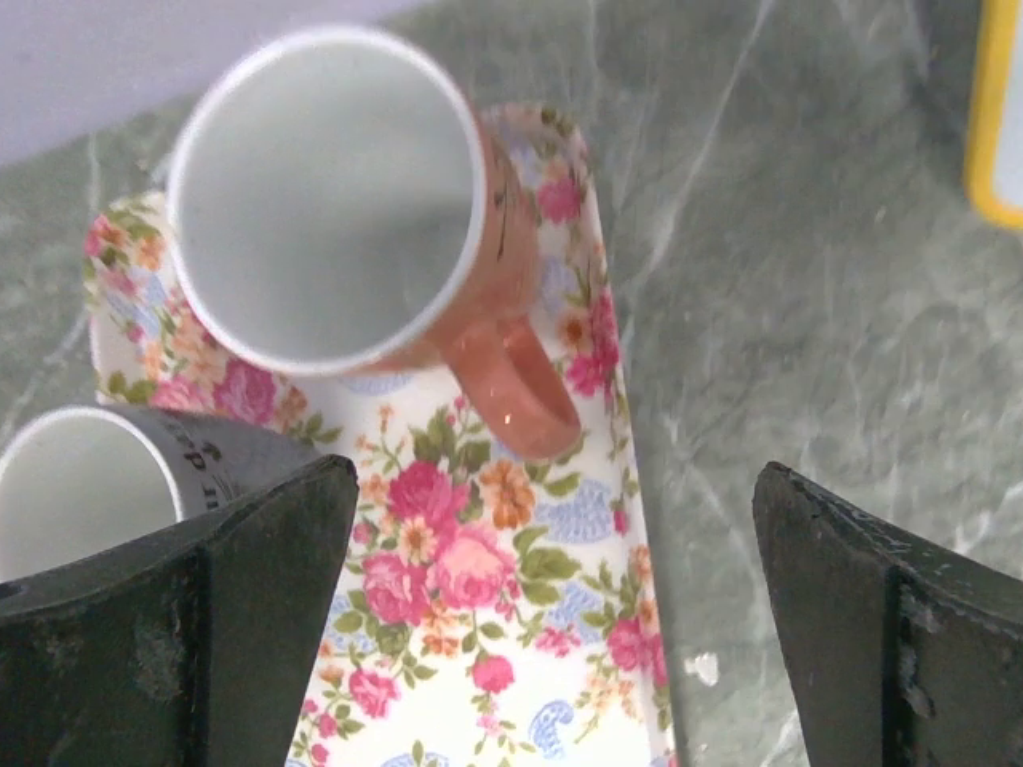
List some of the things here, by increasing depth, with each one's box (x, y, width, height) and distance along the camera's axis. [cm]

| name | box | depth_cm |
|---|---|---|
| orange mug | [166, 27, 414, 433] | 20.2 |
| floral tray | [85, 105, 591, 662] | 25.5 |

